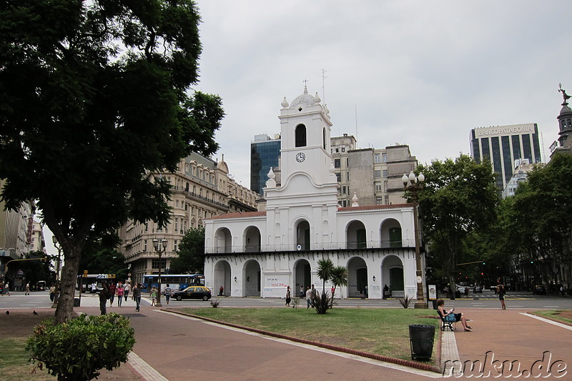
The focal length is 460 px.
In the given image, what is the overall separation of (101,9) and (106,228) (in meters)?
8.95

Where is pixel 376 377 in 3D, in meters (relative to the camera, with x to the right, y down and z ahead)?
(1.72, 3.57, 8.81)

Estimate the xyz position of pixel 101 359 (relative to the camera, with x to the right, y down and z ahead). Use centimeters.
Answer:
(-274, 252, 687)

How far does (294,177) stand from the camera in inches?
2050

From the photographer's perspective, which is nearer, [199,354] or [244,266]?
[199,354]

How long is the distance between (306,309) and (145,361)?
1568 centimetres

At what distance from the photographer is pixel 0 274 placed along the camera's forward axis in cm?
6781

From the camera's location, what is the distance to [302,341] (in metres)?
13.3

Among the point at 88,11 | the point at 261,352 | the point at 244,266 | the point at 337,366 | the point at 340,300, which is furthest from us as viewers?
the point at 244,266

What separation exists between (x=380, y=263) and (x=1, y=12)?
40233 mm

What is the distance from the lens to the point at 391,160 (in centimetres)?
7556

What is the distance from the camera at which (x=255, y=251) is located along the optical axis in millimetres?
54406

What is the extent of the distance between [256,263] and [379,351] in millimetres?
44316

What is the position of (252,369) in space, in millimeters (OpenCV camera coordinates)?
(-689, 3721, 9594)

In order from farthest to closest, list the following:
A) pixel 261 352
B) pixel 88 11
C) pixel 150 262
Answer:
pixel 150 262 → pixel 88 11 → pixel 261 352

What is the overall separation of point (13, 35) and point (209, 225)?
4330cm

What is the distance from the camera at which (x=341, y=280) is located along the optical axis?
34656 mm

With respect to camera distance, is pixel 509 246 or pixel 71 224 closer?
pixel 71 224

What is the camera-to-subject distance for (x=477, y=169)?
46.2 meters

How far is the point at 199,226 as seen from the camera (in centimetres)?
7656

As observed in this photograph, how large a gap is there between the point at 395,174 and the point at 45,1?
216ft

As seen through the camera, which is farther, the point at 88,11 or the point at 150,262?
the point at 150,262

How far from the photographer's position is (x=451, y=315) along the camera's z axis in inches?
631
